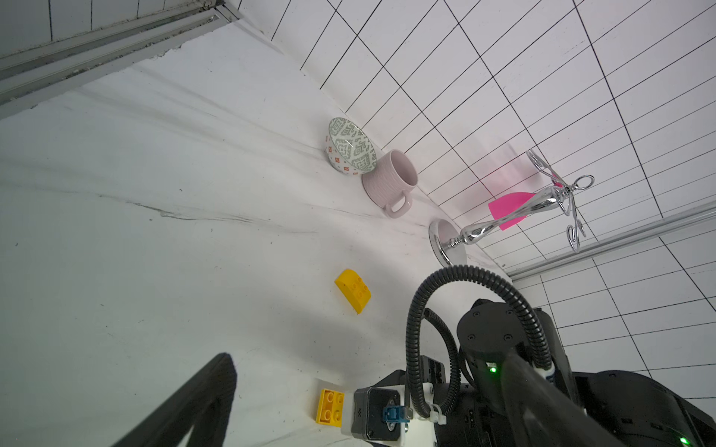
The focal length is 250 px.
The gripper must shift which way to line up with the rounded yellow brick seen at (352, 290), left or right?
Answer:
left
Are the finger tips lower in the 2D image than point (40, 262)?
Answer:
yes
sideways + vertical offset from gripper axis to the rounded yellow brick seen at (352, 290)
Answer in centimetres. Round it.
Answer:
left: 3 and down: 18
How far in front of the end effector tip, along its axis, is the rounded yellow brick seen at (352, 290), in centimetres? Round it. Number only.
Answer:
24
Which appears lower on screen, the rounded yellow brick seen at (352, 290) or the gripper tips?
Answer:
the gripper tips
